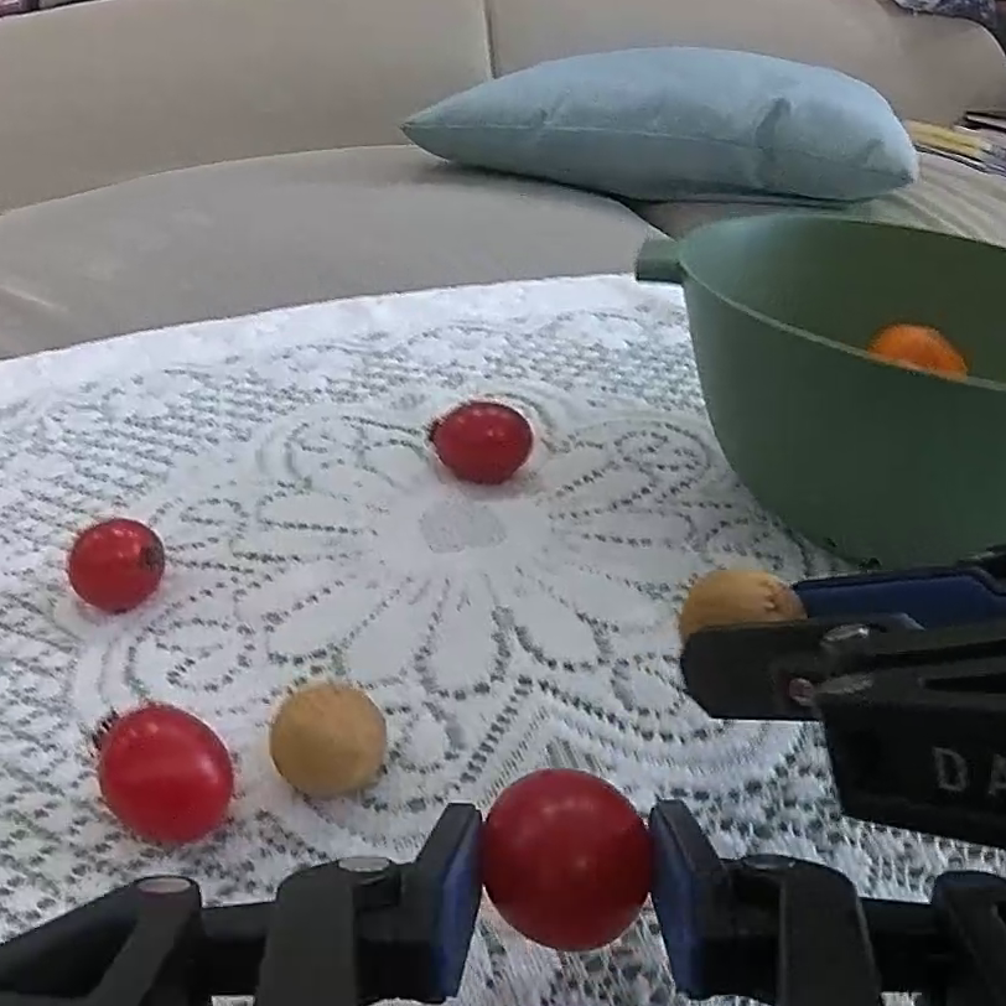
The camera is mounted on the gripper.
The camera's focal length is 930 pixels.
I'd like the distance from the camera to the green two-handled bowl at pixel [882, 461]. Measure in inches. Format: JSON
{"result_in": 9.5}
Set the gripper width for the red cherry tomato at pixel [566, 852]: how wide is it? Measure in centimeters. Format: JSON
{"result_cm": 2.7}
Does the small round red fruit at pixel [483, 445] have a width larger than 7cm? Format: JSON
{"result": false}
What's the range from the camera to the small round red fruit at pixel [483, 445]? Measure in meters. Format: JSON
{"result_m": 0.319}
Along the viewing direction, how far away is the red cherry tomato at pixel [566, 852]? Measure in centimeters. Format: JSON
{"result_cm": 13.4}
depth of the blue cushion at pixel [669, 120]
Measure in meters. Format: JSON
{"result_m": 0.715}
